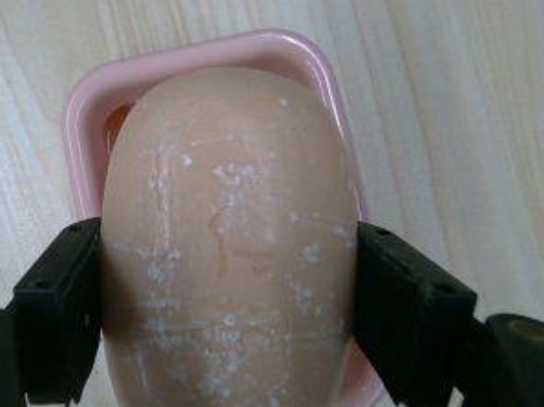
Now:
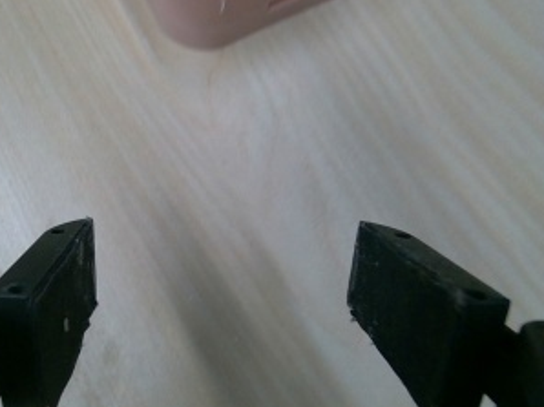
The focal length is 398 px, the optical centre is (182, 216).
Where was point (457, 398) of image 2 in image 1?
on the gripper
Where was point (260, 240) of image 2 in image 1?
out of view
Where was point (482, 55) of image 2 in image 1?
out of view
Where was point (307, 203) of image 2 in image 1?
out of view
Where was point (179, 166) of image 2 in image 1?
out of view
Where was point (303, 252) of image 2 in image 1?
out of view
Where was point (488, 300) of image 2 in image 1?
on the gripper
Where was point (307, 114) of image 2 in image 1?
out of view
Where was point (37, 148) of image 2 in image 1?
out of view
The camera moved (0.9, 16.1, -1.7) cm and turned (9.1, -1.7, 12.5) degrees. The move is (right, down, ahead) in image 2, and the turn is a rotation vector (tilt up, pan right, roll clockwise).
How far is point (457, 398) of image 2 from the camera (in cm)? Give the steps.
Match in image 1: it moves with the camera, so can't triangulate
Estimated depth ≈ 6.8 cm
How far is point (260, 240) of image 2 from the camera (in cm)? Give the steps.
Match in image 1: out of view, so can't triangulate
Estimated depth ≈ 14.2 cm
